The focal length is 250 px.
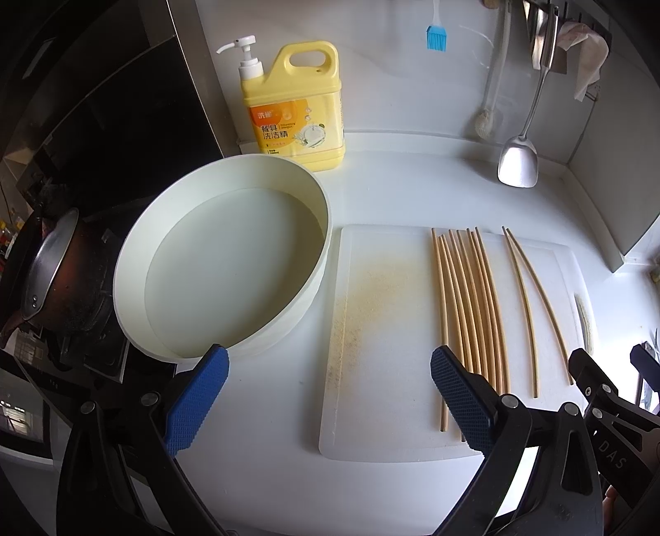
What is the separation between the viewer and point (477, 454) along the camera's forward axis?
0.17 m

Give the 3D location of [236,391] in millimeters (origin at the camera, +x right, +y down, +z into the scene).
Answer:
(-101, 124, 239)

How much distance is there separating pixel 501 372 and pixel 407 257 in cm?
17.4

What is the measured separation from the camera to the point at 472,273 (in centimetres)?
26.7

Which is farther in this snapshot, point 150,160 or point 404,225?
point 150,160

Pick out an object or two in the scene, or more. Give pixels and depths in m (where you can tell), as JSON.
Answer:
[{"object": "white round basin", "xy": [222, 268], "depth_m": 0.290}, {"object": "pot", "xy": [54, 280]}, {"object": "yellow detergent bottle", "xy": [295, 107], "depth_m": 0.289}]

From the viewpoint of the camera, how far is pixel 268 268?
0.28 meters

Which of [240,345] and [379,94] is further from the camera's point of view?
[379,94]

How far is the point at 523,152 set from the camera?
11.99 inches

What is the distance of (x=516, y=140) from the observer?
0.30 metres

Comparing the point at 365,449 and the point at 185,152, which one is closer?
the point at 365,449

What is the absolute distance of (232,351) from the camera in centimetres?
18.2

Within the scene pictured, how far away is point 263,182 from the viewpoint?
1.136 feet

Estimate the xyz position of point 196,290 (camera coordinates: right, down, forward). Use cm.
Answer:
(-16.3, 1.8, 27.8)

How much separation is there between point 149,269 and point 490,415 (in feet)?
1.32

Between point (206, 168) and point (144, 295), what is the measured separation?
0.20 m

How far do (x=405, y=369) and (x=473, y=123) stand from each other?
1.445 feet

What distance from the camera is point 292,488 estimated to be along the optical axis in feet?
0.60
